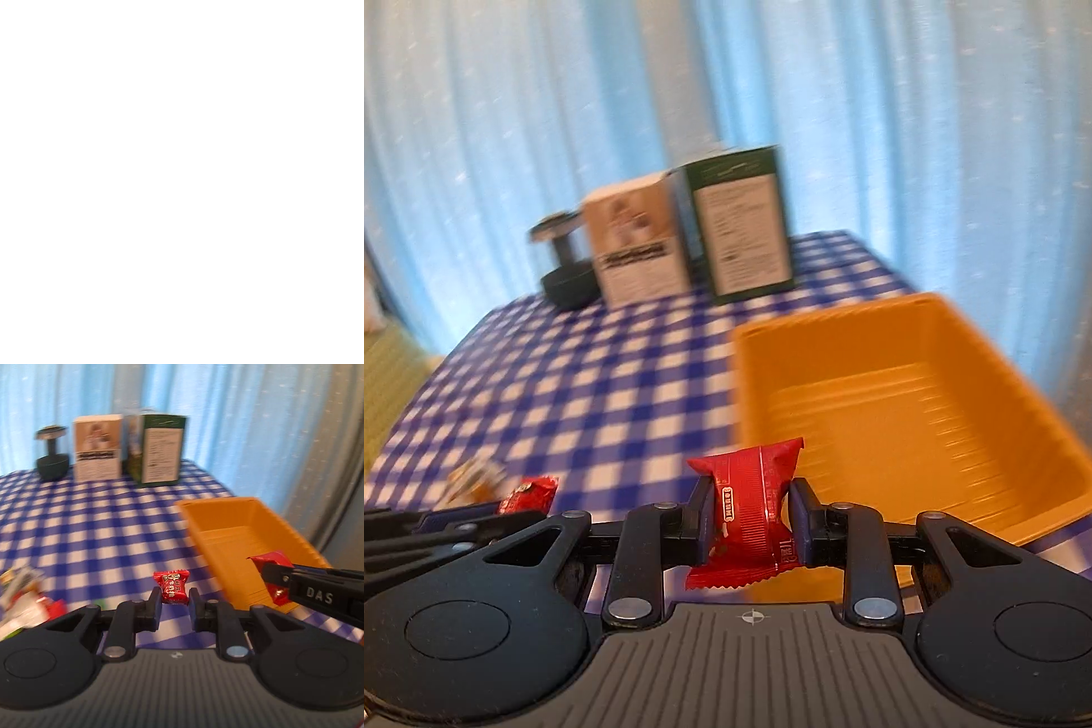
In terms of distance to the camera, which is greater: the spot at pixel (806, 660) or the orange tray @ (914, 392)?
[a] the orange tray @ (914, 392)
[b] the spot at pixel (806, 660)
a
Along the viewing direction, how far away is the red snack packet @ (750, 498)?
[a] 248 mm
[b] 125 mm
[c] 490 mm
b
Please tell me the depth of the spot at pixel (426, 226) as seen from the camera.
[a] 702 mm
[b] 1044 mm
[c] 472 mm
b
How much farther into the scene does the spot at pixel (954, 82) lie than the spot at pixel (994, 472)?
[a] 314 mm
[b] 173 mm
a
